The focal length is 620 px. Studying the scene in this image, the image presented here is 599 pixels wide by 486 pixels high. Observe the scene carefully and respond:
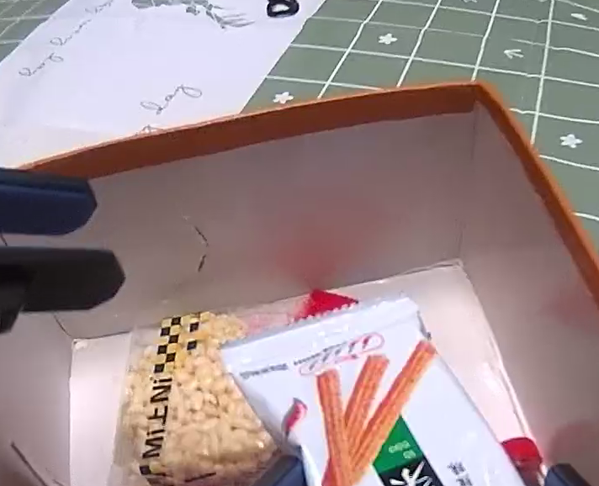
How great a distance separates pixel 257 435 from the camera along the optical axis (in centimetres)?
24.0

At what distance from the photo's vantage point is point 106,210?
25.4 cm

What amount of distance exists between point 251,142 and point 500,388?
15.3 centimetres

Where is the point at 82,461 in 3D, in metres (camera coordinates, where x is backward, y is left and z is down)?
(-0.269, 0.105, 0.096)

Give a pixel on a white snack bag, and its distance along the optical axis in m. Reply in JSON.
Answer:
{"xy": [386, 432], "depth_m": 0.147}

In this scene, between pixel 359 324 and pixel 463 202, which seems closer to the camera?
pixel 359 324

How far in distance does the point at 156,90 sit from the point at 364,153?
266 millimetres

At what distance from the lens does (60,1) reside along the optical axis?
2.075 ft

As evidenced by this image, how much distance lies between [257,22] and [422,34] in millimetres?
142

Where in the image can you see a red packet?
(319, 302)

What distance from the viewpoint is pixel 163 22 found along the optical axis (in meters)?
0.547

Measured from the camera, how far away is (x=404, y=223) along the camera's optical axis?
0.291m

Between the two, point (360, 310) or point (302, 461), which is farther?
point (360, 310)

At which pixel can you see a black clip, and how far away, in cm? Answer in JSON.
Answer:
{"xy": [283, 5], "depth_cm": 53.7}

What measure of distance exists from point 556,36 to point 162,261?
0.369 meters

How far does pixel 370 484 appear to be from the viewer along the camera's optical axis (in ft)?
0.457

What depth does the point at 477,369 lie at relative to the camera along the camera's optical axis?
0.277 metres

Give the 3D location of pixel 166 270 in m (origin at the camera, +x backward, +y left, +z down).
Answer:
(-0.286, 0.061, 0.011)

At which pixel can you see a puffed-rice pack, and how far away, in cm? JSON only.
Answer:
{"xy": [193, 407], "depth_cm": 25.1}

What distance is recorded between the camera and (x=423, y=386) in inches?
6.03
